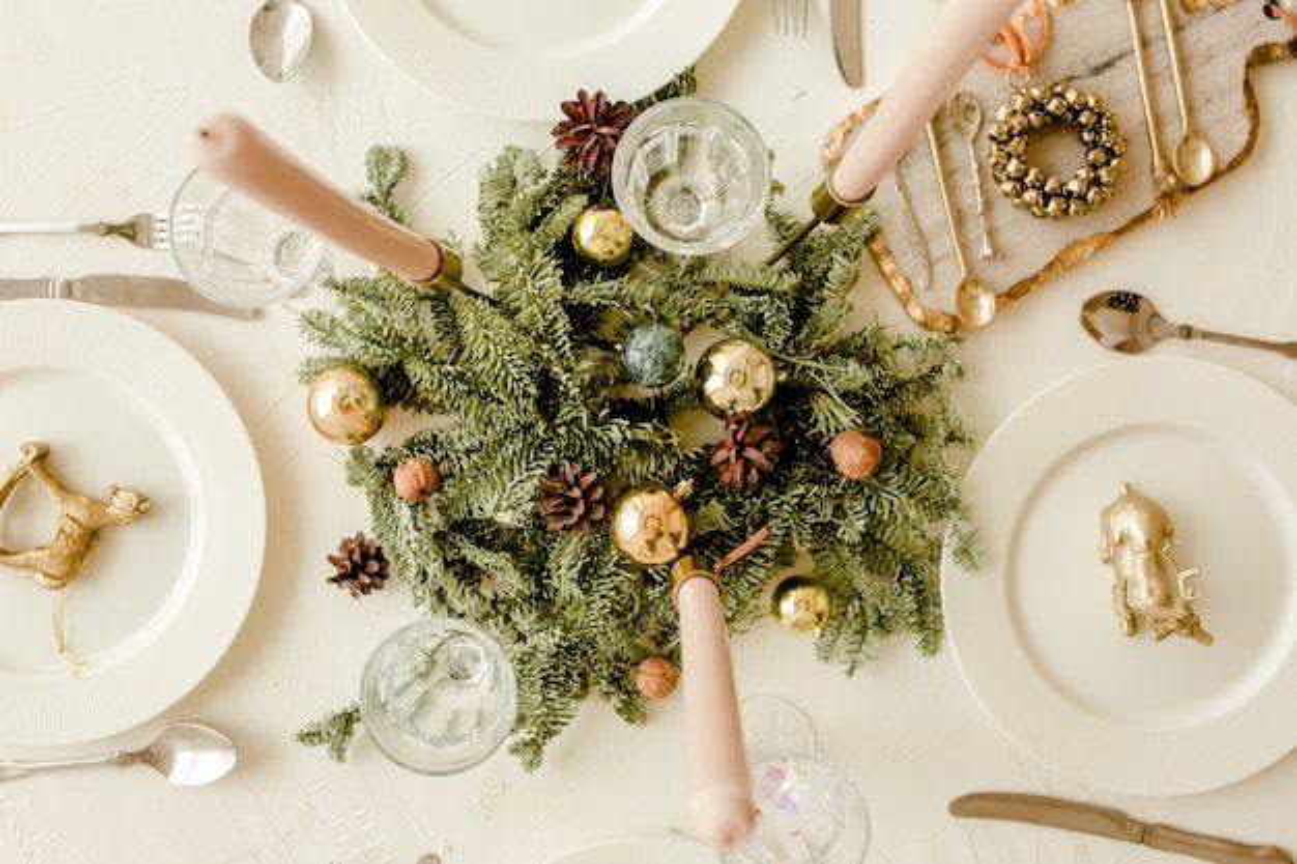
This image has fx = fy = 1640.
Measured point to point, the clear glass votive at column 690, row 177 and the pine cone at column 591, row 131 are 6.7 centimeters apart.
The span of the clear glass votive at column 690, row 177 from edge to edge is 9.4 centimeters.
The 3D distance between the pink taper candle at column 711, row 711 and the gold animal figurine at column 1148, row 568 comes to 34.9 centimeters.
